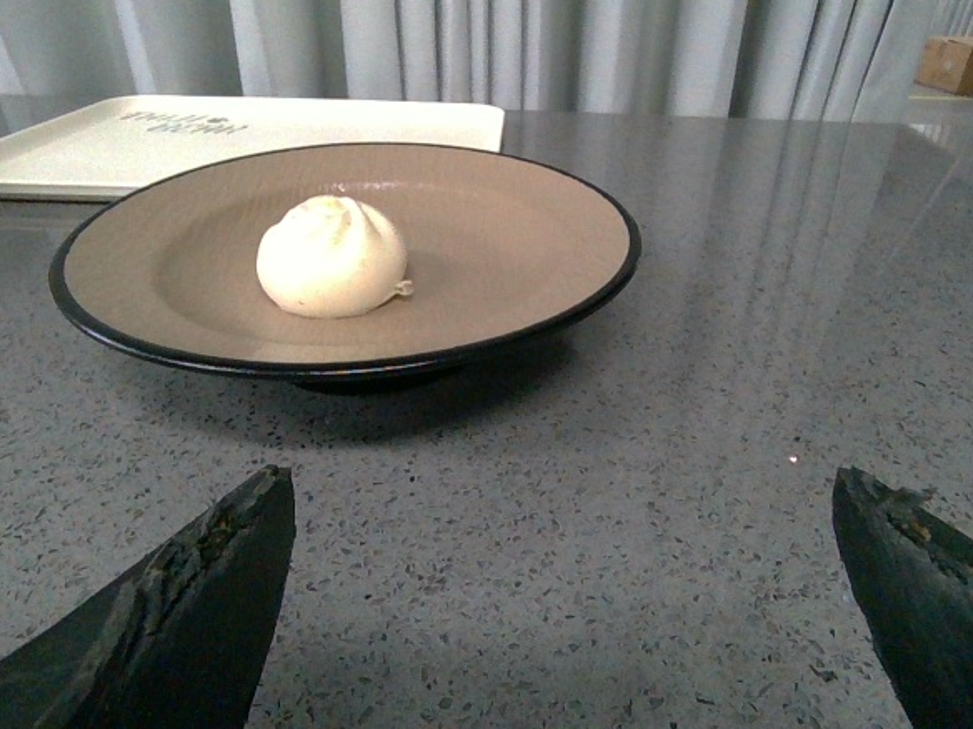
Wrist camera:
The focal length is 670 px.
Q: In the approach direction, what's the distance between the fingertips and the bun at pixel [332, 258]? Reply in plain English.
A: To be level with the bun at pixel [332, 258], the gripper must still advance 141 millimeters.
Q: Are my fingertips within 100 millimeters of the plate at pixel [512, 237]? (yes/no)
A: no
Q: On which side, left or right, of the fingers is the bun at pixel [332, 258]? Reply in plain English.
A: For alignment with the bun at pixel [332, 258], the direction of travel is left.
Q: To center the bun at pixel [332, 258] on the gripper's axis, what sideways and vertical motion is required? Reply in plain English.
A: In the tool frame, pointing the fingers straight at the bun at pixel [332, 258] calls for a shift of 66 millimeters left and 24 millimeters down.
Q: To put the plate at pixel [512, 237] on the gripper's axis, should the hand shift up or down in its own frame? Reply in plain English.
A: For pointing at the plate at pixel [512, 237], the required vertical shift in the gripper's own frame is down.
